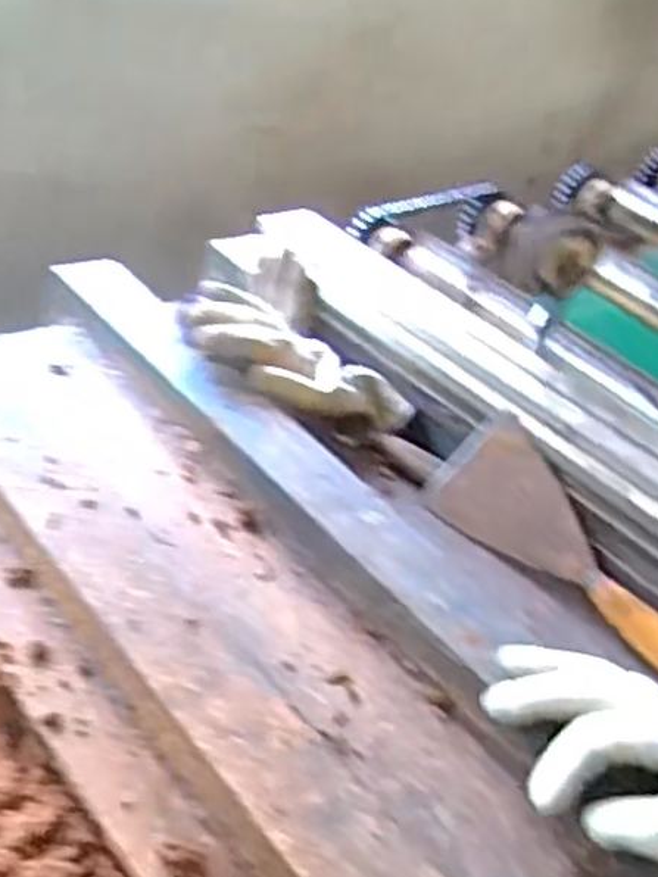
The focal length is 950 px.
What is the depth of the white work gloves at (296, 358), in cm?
76.5
